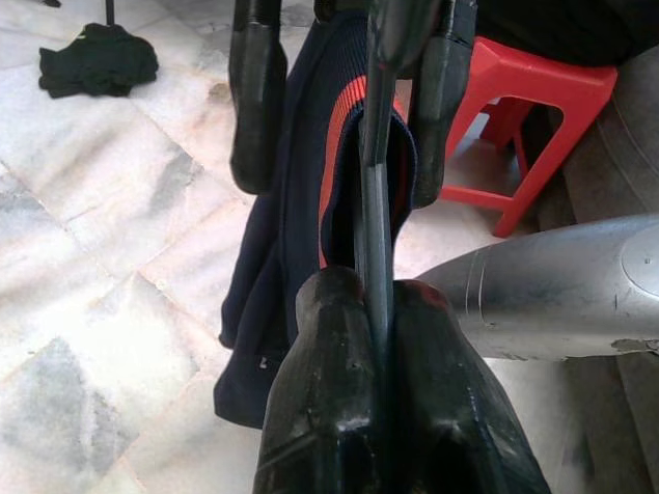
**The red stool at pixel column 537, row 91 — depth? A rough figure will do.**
~73 centimetres

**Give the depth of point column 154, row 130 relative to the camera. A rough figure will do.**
~105 centimetres

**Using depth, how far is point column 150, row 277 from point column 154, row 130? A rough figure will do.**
~40 centimetres

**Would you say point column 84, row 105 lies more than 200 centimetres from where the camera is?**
no

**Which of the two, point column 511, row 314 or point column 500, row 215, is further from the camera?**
point column 500, row 215

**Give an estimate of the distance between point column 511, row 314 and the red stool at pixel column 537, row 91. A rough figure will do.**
~57 centimetres

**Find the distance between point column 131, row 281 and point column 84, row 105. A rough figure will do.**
~51 centimetres

